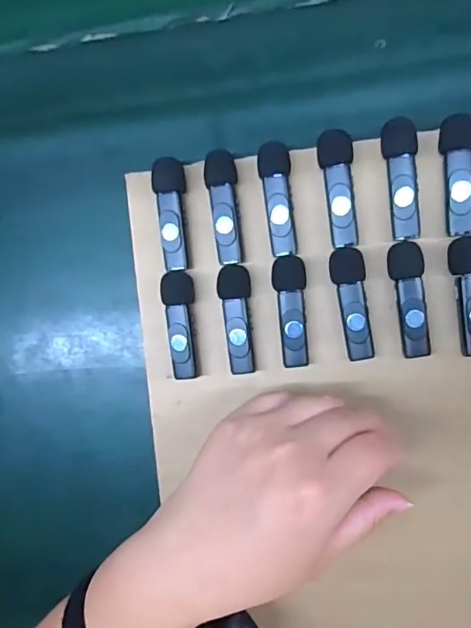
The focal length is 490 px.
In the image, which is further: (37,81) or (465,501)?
(37,81)

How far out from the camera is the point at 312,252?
0.293m

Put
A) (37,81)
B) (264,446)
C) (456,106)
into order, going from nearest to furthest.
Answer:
(264,446) < (456,106) < (37,81)

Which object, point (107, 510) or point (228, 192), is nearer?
point (228, 192)

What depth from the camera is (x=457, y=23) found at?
0.927ft

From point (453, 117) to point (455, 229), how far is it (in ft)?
0.195

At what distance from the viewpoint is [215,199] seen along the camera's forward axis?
0.290m

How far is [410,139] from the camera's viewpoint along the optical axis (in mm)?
272

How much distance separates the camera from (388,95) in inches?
11.01

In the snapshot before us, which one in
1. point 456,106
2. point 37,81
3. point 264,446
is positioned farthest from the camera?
point 37,81

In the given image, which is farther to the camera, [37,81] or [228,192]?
[37,81]

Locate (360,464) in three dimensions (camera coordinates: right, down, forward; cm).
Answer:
(5.6, 6.8, 21.2)

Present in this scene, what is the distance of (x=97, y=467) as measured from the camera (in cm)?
32.6

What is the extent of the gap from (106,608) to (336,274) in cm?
21.5

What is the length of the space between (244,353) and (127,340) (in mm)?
82

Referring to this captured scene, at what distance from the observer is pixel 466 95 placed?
10.60 inches

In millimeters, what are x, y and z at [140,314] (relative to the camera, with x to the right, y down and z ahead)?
(-60, 1, 312)

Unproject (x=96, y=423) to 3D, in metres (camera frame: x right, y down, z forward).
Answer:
(-0.092, 0.074, 0.325)

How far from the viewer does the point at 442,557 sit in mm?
278

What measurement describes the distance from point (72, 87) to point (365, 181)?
0.196 m

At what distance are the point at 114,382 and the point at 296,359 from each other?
0.398 feet

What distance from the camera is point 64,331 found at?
330 millimetres

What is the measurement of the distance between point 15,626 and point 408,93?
420mm
